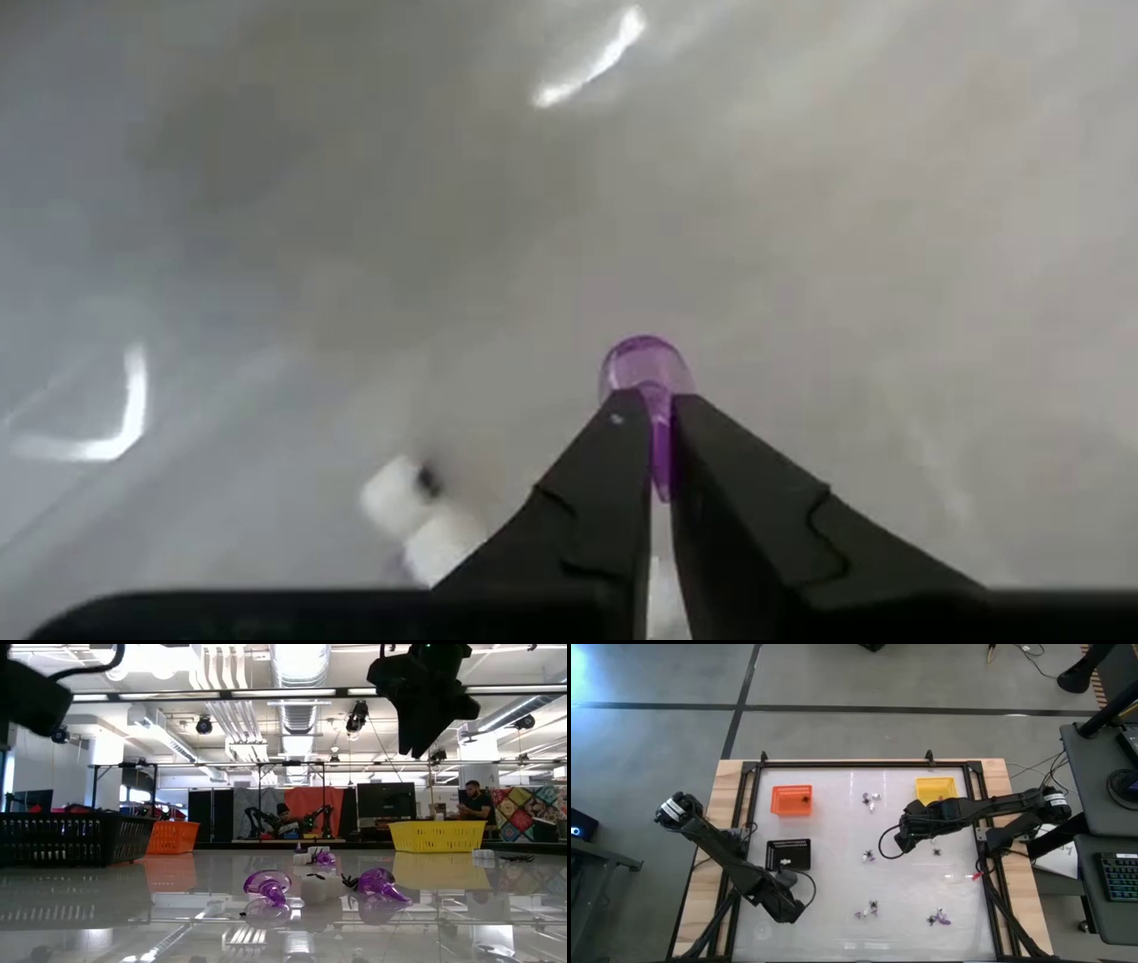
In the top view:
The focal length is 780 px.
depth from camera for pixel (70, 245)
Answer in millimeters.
~129 mm.
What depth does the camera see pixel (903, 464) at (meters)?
~0.169 m.
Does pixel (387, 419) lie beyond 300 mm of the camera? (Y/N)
N.
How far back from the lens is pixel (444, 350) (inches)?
~5.7 in.
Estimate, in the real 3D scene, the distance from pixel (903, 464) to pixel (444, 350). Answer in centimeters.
~10.3 cm.
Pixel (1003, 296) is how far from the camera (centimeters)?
~15.9 cm.
